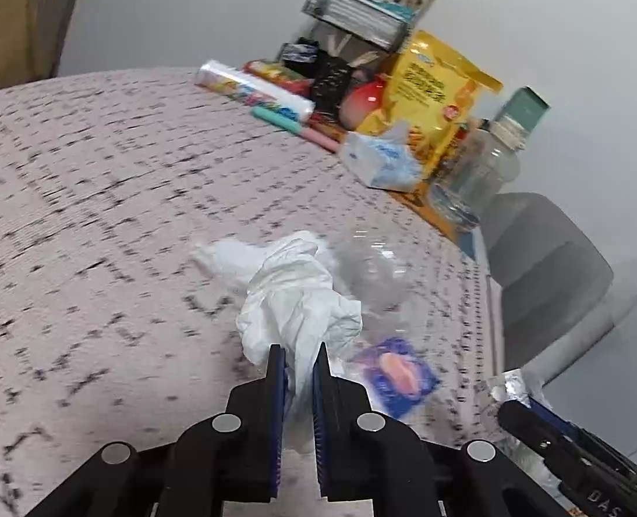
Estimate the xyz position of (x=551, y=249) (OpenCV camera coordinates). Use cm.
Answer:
(62.2, -2.6, 81.0)

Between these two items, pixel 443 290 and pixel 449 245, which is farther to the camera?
pixel 449 245

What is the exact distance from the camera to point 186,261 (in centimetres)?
25.2

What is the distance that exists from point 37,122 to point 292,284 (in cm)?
34.4

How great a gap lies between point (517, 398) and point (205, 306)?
22.1 centimetres

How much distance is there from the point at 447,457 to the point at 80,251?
0.240 m

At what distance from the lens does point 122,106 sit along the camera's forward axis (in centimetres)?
37.1

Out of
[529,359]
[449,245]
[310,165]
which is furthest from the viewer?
[529,359]

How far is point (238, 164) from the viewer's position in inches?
15.61

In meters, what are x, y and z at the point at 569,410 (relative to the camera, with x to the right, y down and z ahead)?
(0.877, 0.515, 0.929)

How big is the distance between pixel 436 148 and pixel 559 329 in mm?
469

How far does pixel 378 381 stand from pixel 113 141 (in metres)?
0.335

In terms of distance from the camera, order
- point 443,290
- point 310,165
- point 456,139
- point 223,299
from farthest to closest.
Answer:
point 456,139
point 310,165
point 443,290
point 223,299

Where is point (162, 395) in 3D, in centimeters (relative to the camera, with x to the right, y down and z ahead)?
(-8.4, 7.5, 17.2)

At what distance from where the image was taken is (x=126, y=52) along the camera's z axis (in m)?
1.138

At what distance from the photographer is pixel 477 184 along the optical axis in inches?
23.66

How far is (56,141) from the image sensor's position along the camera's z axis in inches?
10.44

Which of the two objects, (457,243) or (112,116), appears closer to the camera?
(112,116)

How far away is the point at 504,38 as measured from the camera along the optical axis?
752 millimetres

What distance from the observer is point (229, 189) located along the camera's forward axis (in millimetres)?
350

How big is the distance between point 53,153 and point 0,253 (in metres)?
0.133

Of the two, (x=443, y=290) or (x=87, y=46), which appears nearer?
(x=443, y=290)

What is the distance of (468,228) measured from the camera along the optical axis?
64.0cm
